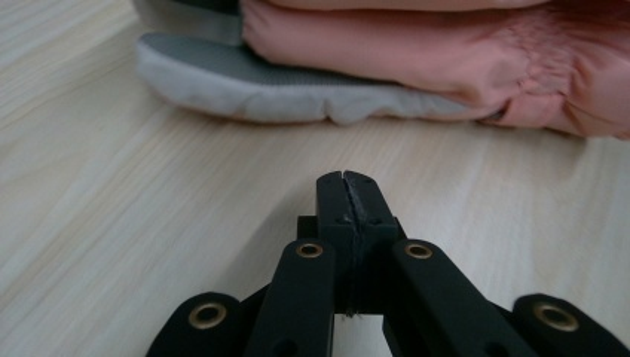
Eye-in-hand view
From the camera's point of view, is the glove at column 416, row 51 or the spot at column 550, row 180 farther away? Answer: The spot at column 550, row 180.
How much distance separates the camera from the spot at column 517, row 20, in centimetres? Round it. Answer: Approximately 12 centimetres.
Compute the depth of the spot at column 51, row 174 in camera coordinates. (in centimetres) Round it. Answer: Approximately 11 centimetres.
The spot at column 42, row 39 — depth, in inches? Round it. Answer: Approximately 5 inches.
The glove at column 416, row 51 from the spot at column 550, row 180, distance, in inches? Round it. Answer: Approximately 3 inches.
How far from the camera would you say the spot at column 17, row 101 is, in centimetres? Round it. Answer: Approximately 12 centimetres.
